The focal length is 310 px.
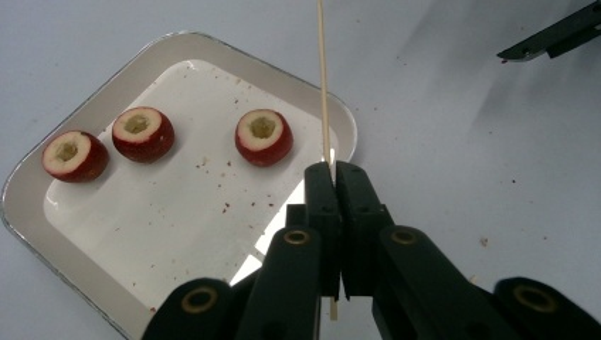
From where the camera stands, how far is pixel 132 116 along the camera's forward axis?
0.170 meters

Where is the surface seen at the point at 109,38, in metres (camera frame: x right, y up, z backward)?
(-0.143, 0.098, -0.228)

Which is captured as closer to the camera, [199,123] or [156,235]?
[156,235]

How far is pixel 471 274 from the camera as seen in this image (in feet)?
0.484

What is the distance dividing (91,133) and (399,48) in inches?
8.07

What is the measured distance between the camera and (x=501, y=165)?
0.557 ft

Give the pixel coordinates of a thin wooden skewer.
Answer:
[322,85]

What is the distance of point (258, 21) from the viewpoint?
8.96 inches

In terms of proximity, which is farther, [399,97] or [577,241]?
[399,97]

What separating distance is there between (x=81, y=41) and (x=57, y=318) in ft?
0.630

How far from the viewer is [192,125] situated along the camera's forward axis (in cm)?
18.8

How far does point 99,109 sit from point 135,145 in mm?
49

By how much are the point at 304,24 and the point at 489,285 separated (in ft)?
0.654

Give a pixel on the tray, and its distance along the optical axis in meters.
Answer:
[29, 213], 0.163 meters

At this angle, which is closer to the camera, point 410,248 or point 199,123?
point 410,248

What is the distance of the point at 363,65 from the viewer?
8.06 inches

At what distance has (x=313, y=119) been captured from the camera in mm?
186

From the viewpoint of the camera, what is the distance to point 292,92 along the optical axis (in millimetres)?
185

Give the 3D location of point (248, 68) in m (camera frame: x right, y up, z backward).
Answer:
(-0.033, 0.064, -0.193)
